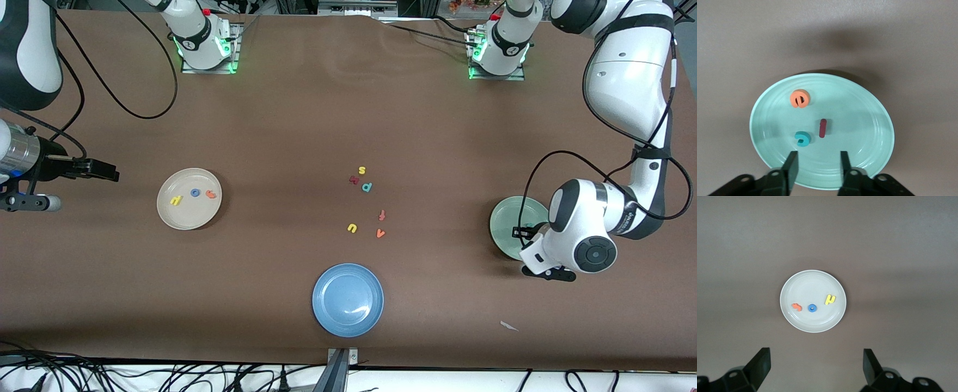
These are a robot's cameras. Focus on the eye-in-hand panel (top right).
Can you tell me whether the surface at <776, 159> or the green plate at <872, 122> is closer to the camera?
the green plate at <872, 122>
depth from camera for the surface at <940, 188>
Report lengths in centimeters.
approx. 26.7 cm
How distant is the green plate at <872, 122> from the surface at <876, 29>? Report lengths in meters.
approx. 0.115 m
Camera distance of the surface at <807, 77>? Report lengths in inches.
approx. 7.2 in
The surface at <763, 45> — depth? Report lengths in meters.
approx. 0.191 m
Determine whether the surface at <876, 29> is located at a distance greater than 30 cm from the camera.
no
